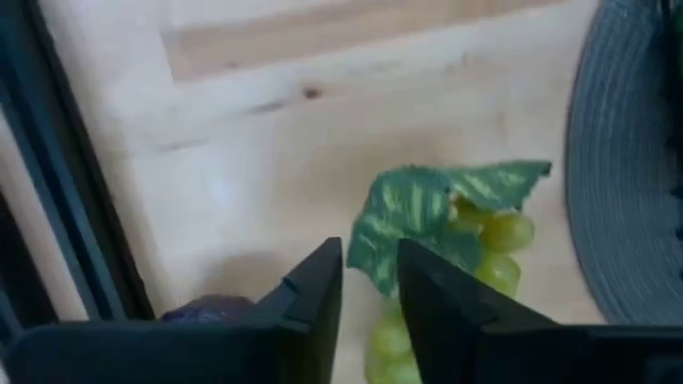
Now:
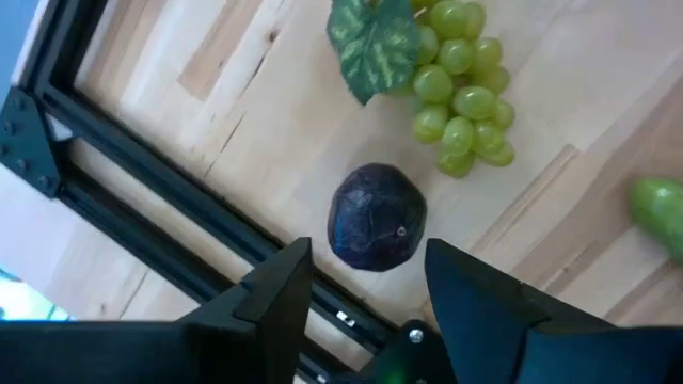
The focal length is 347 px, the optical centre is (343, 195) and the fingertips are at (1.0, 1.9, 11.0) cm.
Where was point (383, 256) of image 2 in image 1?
out of view
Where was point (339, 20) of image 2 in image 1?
[400, 189]
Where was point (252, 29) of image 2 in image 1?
[295, 67]
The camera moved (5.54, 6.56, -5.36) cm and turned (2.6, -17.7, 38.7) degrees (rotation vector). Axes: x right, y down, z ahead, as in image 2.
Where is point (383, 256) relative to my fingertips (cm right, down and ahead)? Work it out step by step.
Same point in image 1: out of view, so can't triangulate
Depth by eye ≈ 19.4 cm
Right of the camera = (x - centre x) · depth / focal length = (383 - 343) · 19.4 / 347 = 2.2 cm
Down from the camera = (y - centre y) · depth / focal length = (256 - 195) · 19.4 / 347 = 3.4 cm
From the fingertips = (right, down, depth) - fingertips = (2.2, 3.4, 19.4) - (1.0, 1.9, 11.0) = (1.2, 1.5, 8.4) cm
Between the fingers? no
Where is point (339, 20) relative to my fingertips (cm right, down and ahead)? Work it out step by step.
Same point in image 1: (400, 189)
Lens distortion: small
Without the rotation = (400, 189) rotated by (-2.6, 17.7, -38.7) degrees = (498, 129)
Parallax in x = 498 - 339 = 159 px
Pixels from centre = 498 - 343 = 155 px
Depth = (focal length · move right - pixels from centre · move ahead) / parallax = (347 · 5.54 - 155 · (-5.36)) / 159 = (1922.38 - (-830.8)) / 159 = 2753.18 / 159 = 17.3 cm
Right of the camera = (x - centre x) · depth / focal length = (339 - 343) · 17.3 / 347 = -0.2 cm
Down from the camera = (y - centre y) · depth / focal length = (20 - 195) · 17.3 / 347 = -8.7 cm
From the fingertips = (right, down, depth) - fingertips = (-0.2, -8.7, 17.3) - (1.0, 1.9, 11.0) = (-1.2, -10.6, 6.3) cm
Between the fingers? no
